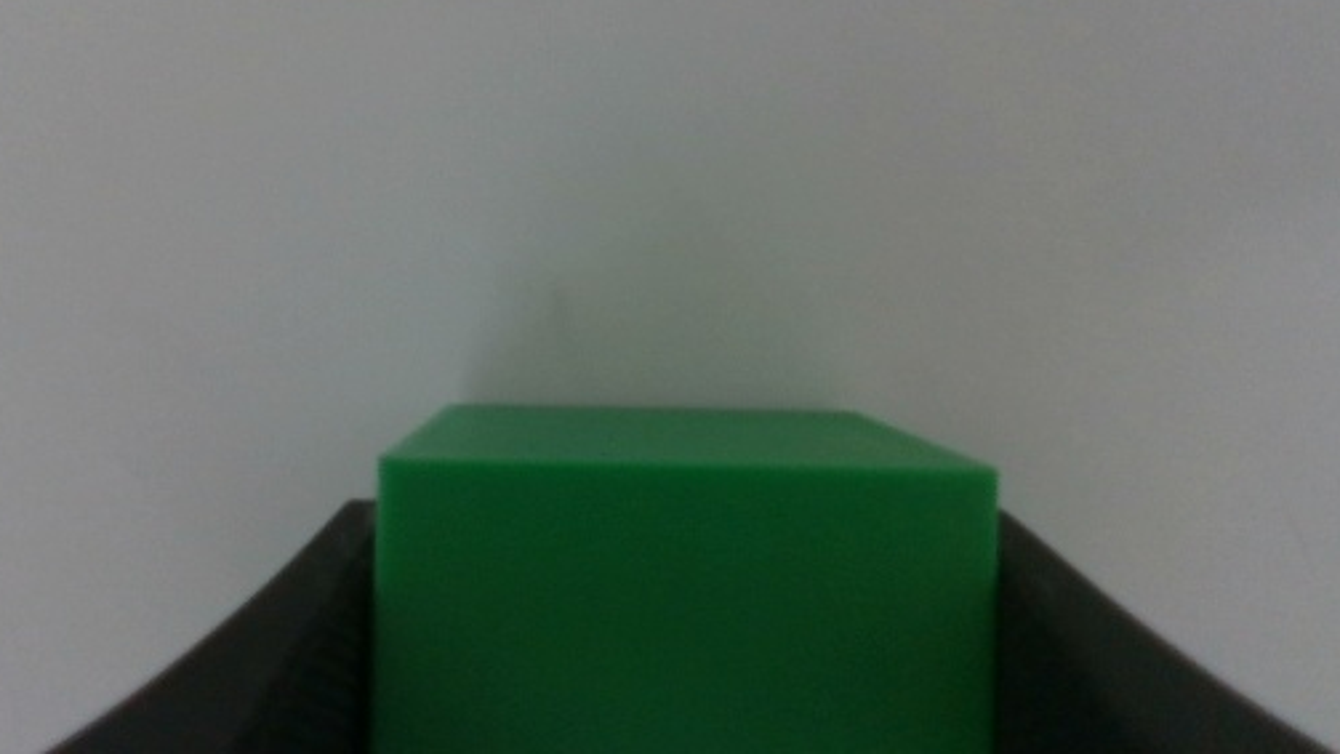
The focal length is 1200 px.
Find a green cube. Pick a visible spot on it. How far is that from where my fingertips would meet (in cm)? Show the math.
Where the fingertips would meet: at (666, 592), depth ≈ 11.9 cm
Green cube: at (691, 582), depth ≈ 10.3 cm
Forward = object depth − fingertip depth = 10.3 − 11.9 = -1.6 cm
Right of the fingertips ≈ 0.1 cm
Down from the fingertips ≈ -0.5 cm
Distance = √(forward² + right² + down²) = √((-1.6)² + 0.1² + (-0.5)²) = 1.7 cm
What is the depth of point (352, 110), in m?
0.150
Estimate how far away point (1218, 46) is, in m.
0.156
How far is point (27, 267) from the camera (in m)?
0.148
